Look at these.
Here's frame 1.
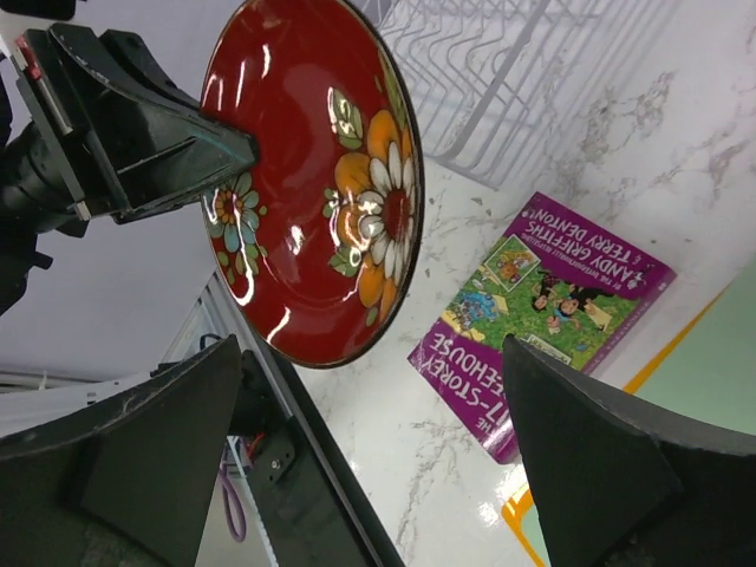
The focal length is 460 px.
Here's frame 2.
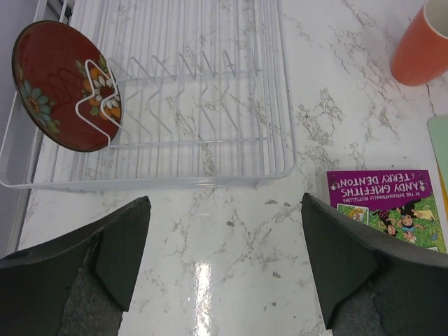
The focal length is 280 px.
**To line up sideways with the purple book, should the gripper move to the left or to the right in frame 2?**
right

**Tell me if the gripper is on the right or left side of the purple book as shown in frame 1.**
left

